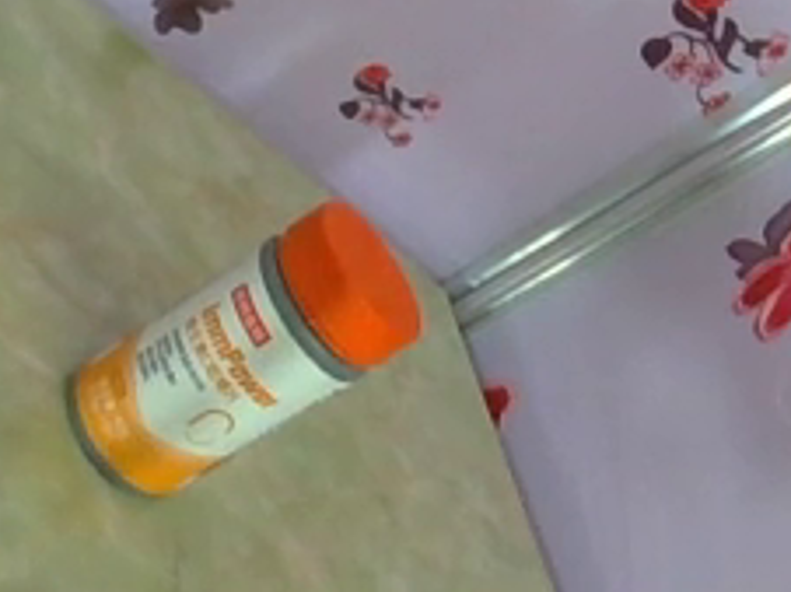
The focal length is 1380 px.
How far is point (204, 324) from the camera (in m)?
0.426
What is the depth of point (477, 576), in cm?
69.6
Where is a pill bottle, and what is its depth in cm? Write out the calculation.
Pixel: (323, 310)
Edges: (90, 458), (392, 256)
Apparent size = √((392 - 90)² + (458 - 256)²) = 363 px
Actual size ≈ 11.7 cm
Distance from the camera = focal length · actual size / apparent size = 1380 · 11.7 / 363 = 44.5 cm
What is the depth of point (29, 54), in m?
0.549
